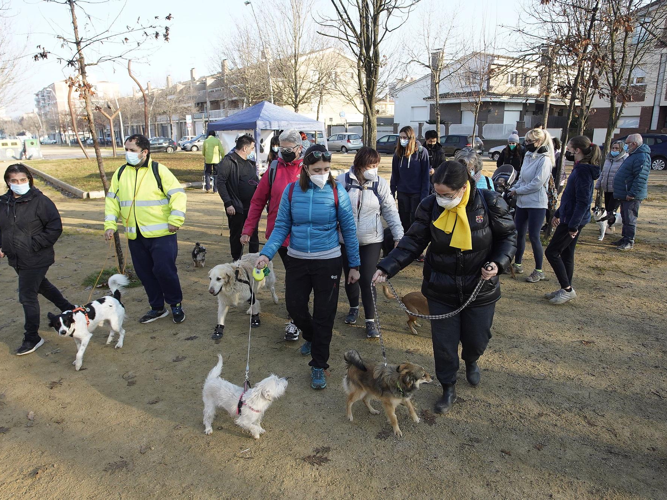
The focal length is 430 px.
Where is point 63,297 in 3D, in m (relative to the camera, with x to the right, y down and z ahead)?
(-3.02, 0.53, 4.66)

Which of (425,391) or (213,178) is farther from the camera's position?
(213,178)

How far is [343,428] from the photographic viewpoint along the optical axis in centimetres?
322

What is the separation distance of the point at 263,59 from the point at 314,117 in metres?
20.4

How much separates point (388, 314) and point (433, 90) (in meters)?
38.0

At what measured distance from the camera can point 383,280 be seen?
3258mm

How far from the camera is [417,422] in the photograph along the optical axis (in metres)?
3.27

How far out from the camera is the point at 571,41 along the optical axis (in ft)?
25.8

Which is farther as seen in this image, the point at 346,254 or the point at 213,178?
the point at 213,178

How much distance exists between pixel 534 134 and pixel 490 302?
11.0 feet

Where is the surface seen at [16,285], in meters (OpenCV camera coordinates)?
(-4.64, 0.52, 6.09)

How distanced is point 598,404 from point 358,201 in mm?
2609

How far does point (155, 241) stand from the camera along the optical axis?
4.50 metres

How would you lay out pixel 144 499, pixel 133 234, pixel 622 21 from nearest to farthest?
pixel 144 499
pixel 133 234
pixel 622 21

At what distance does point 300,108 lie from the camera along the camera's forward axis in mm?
41192

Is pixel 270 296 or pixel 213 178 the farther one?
pixel 213 178

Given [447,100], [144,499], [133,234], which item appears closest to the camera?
[144,499]

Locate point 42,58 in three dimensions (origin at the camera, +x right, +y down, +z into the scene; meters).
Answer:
(-4.15, -2.74, 5.95)

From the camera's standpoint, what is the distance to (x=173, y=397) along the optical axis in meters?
3.58

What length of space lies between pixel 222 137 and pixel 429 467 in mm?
15310

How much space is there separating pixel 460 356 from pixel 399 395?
4.31ft

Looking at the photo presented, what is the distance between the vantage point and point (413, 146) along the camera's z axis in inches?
243

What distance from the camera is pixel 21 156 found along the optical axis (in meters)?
34.6
